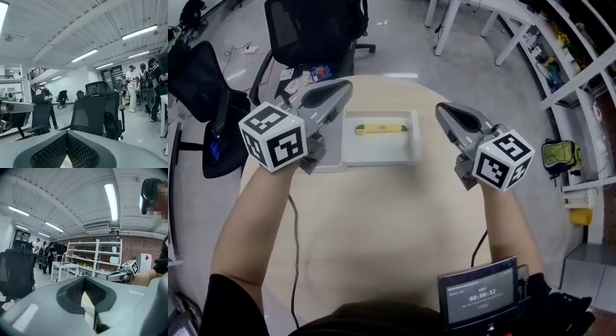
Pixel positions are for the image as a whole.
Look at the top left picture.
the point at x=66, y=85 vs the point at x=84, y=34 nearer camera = The point at x=84, y=34.
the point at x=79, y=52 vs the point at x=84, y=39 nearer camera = The point at x=84, y=39.
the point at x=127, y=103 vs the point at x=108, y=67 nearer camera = The point at x=127, y=103.
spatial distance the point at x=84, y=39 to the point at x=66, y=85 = 3.1 m.
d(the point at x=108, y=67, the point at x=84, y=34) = 3.3 m.
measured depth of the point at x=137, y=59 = 5.2 m.
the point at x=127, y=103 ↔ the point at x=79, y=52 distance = 3.5 m.
